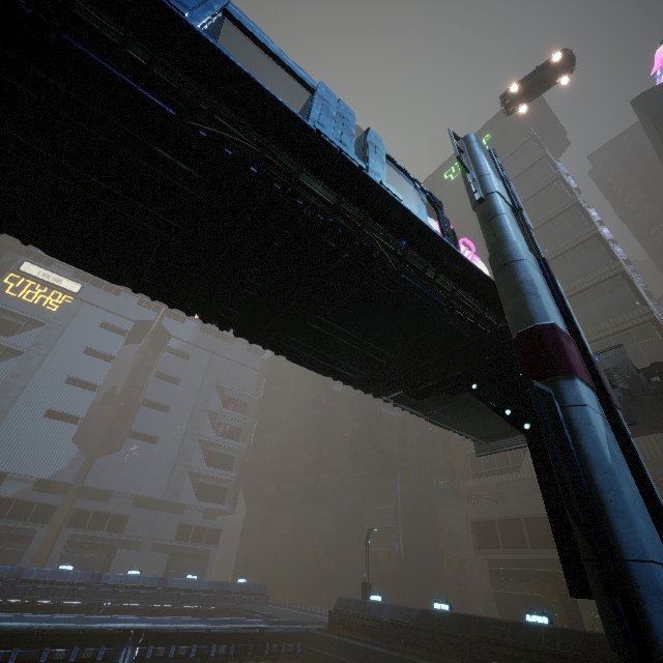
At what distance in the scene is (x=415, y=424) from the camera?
46750 millimetres

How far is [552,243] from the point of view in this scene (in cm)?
4069

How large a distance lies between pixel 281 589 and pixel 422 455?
3270cm

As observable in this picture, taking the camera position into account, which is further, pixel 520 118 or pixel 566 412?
pixel 520 118

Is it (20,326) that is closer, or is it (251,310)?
(251,310)

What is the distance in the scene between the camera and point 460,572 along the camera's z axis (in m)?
38.0

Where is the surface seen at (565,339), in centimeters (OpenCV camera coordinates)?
(424, 14, 602)

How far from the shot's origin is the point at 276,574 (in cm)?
5419

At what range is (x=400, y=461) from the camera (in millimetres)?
44781

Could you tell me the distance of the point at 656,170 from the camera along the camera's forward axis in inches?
2990

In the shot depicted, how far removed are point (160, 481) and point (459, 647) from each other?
5572 cm

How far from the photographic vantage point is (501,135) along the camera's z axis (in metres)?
56.5

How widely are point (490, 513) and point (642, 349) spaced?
20468 millimetres

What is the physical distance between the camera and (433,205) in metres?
9.32

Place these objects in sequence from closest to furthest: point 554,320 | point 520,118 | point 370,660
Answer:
point 554,320 → point 370,660 → point 520,118

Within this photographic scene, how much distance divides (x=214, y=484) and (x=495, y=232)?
69612 mm

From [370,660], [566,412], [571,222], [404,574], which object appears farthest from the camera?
[571,222]

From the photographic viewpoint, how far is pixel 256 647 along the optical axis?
2317cm

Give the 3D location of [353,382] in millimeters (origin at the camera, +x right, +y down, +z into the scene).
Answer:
(719, 1654, 10695)

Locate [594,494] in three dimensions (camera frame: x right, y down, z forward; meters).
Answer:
(3.59, 2.23, 4.54)

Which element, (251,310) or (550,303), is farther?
(251,310)

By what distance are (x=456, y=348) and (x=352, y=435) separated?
144ft

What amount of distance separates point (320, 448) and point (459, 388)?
5030 centimetres
